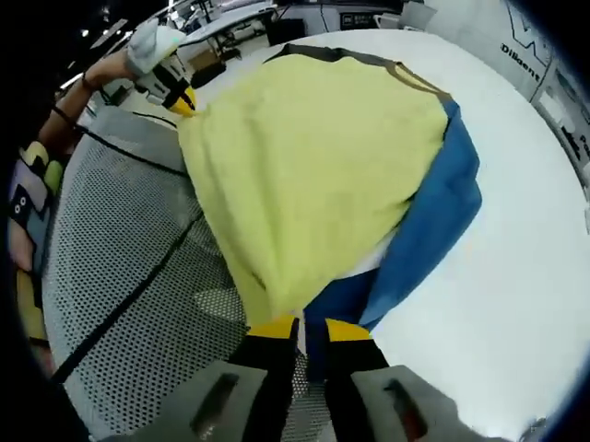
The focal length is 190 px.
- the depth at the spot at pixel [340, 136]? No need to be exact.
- approx. 197 mm
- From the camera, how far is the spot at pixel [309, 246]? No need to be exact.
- approx. 154 mm
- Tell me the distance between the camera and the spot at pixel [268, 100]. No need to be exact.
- approx. 225 mm
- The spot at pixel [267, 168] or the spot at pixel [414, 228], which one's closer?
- the spot at pixel [414, 228]
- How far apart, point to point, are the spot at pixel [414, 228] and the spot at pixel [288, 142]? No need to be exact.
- approx. 155 mm
